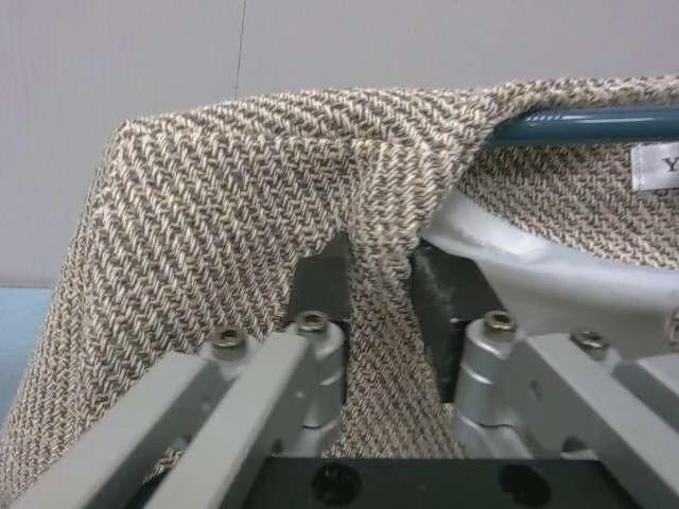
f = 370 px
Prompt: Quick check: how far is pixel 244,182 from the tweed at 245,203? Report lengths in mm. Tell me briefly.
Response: Best guess: 9 millimetres.

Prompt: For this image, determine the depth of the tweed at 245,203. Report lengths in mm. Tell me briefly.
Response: Around 167 millimetres.

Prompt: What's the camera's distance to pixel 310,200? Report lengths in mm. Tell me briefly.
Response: 170 millimetres or so.

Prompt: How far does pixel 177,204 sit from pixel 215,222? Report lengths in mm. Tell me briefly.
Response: Looks like 18 millimetres.

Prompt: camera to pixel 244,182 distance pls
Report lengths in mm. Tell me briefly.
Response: 165 millimetres or so.

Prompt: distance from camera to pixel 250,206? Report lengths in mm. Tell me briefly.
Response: Roughly 168 millimetres.

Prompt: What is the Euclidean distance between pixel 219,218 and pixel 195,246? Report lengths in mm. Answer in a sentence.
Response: I get 16 millimetres.

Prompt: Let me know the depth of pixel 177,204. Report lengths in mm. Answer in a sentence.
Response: Its depth is about 164 millimetres.

